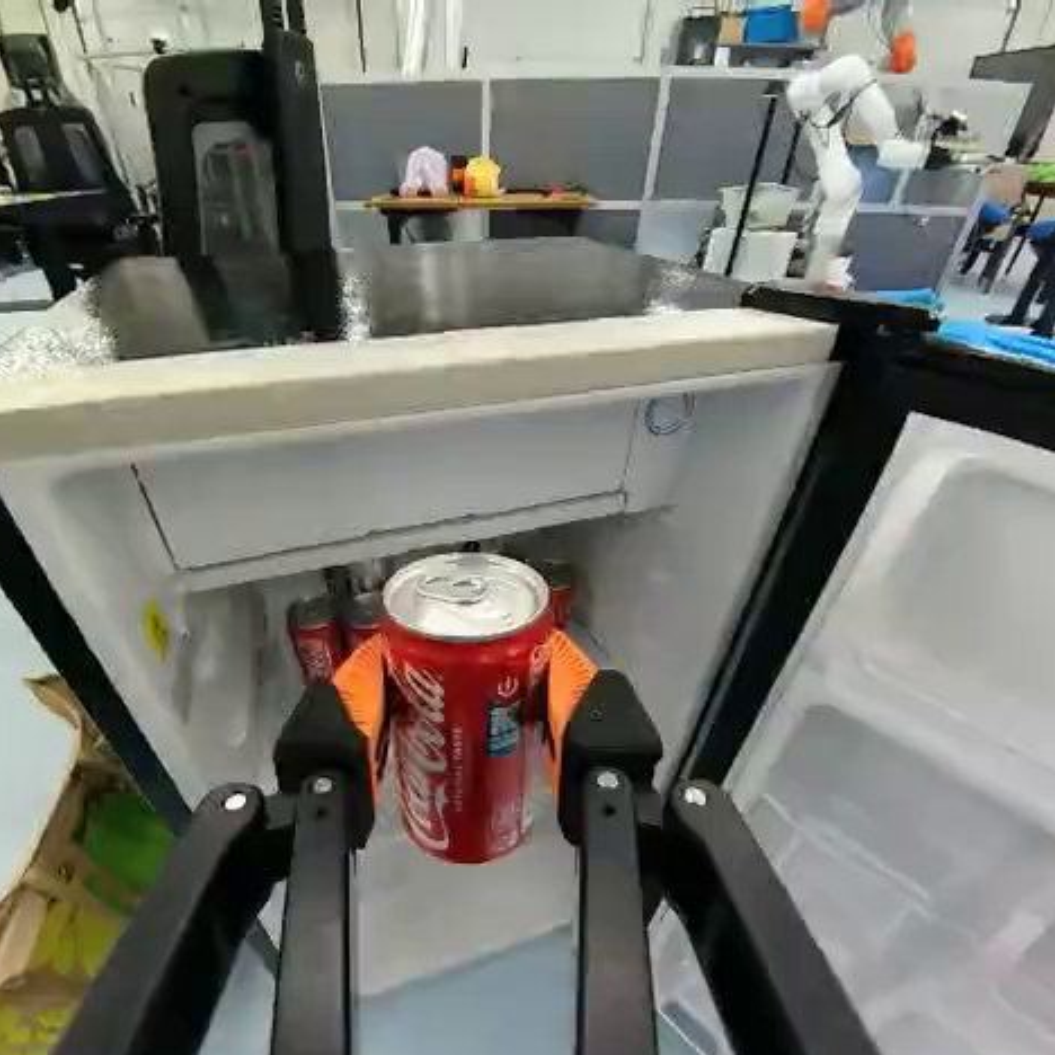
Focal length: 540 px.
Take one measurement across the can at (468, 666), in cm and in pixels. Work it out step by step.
True size ≈ 11.3 cm
Edges: (468, 555), (468, 862)
Apparent size = 862 - 555 = 307 px
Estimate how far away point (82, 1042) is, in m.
0.078
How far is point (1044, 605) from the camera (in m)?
0.250
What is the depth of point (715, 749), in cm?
46.7
